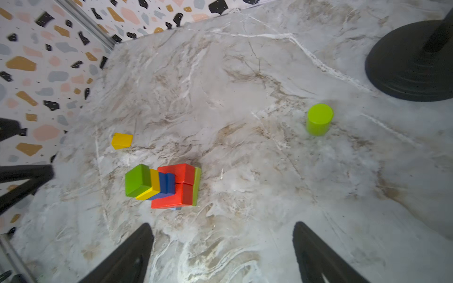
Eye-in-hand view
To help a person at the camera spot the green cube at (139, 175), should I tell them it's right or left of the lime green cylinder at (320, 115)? left
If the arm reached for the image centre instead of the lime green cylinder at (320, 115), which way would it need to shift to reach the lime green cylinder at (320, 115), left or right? right
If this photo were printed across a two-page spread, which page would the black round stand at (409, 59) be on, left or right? right
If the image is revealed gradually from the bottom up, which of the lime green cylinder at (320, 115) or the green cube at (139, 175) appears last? the lime green cylinder
